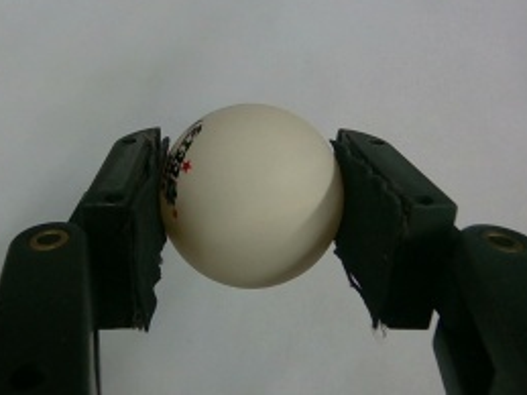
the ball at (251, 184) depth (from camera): 7.8 centimeters.
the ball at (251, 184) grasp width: 3.5 centimeters.
